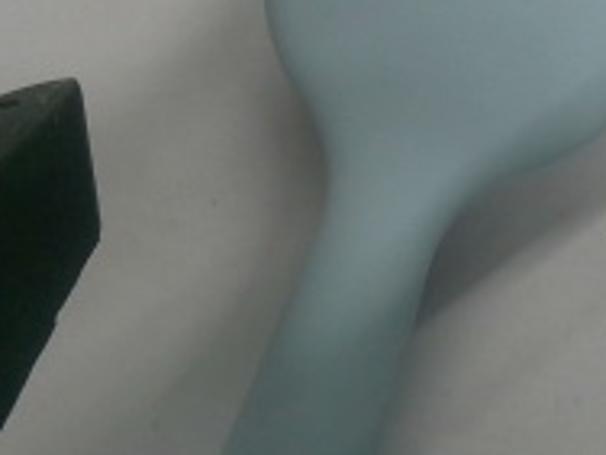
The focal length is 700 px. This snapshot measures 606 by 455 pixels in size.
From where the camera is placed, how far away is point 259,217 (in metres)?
0.15

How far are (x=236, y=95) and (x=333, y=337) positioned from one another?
64 millimetres

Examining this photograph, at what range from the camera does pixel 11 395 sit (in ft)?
0.26

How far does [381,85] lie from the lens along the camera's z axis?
114 mm

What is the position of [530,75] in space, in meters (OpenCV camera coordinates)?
(0.037, -0.025, 0.112)

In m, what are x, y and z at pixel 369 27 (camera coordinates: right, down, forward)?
(0.011, -0.034, 0.114)

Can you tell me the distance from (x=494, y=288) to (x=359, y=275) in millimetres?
41

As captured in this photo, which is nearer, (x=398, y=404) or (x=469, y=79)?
(x=469, y=79)

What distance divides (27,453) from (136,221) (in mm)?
50

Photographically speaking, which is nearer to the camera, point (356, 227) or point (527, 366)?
point (356, 227)

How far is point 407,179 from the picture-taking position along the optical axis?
0.11 meters

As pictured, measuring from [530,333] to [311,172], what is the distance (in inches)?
2.18

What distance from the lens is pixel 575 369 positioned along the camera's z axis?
0.456 ft

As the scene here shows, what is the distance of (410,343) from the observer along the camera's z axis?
0.14 meters

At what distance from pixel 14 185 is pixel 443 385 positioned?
93mm

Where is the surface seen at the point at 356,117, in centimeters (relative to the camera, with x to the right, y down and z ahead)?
(0.9, -1.8, 11.6)

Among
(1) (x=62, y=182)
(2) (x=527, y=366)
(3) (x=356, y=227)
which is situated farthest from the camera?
(2) (x=527, y=366)

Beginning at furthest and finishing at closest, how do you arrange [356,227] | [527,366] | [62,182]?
[527,366] > [356,227] > [62,182]

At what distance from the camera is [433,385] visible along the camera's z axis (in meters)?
0.14

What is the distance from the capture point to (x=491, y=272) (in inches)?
5.62

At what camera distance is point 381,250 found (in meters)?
0.11

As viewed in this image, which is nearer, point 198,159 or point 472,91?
point 472,91

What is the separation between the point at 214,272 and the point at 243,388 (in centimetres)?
2.4
